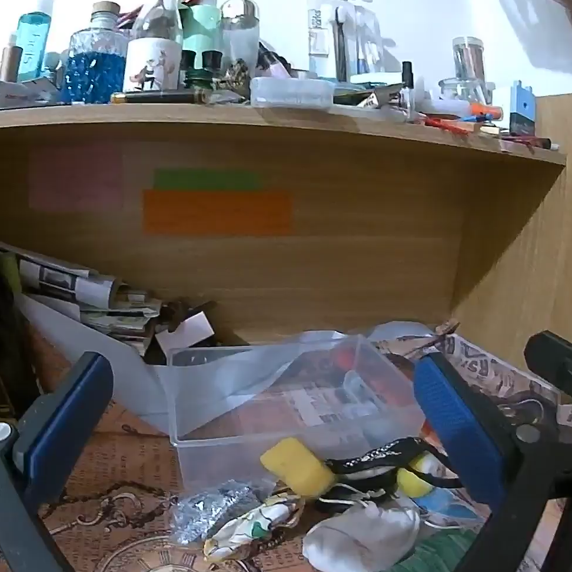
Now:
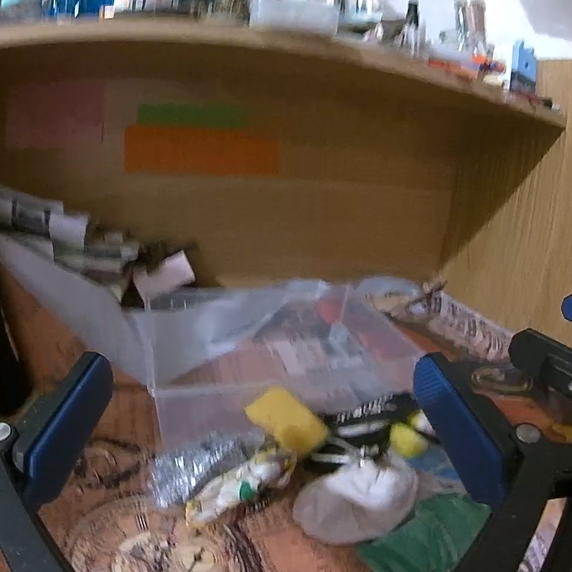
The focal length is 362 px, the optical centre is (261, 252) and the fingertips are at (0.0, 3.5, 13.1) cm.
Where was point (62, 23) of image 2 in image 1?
[77, 103]
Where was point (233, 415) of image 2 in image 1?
[249, 463]
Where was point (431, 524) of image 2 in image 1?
[431, 560]
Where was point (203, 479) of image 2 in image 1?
[220, 520]
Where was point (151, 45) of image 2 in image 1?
[161, 124]
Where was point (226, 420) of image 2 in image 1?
[243, 468]
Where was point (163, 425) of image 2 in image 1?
[185, 472]
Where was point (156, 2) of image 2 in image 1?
[163, 81]
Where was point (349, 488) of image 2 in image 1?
[354, 527]
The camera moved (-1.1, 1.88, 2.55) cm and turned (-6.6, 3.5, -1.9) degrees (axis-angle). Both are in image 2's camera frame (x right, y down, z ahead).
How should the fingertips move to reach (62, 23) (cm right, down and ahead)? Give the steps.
Match in image 1: (77, 103)
Lens distortion: too large to triangulate
Depth by eye ~ 19.1 cm
Right of the camera ~ -14.3 cm
Down from the camera ~ -16.4 cm
Offset = (right, down, depth) - fingertips = (-14.3, -16.4, 19.1) - (0.0, 3.5, 13.1) = (-14.3, -19.9, 6.0) cm
Between the fingers? no
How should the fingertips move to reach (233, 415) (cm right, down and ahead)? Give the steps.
Match in image 1: (249, 463)
Lens distortion: large, but it mostly cancels out here
Corrected for the turn = (249, 463) rotated by (6.6, -3.5, 1.9) degrees = (222, 410)
Parallax in x = 222 - 233 = -11 px
Pixels from centre = 222 - 261 = -39 px
Depth = (focal length * move right - pixels from centre * move ahead) / parallax = (362 * (-1.1) - (-39) * 2.55) / (-11) = (-398.2 - (-99.45)) / (-11) = -298.75 / (-11) = 27.2 cm
Right of the camera ~ -2.3 cm
Down from the camera ~ 13.2 cm
Offset = (right, down, depth) - fingertips = (-2.3, 13.2, 27.2) - (0.0, 3.5, 13.1) = (-2.3, 9.7, 14.1) cm
Between the fingers? no
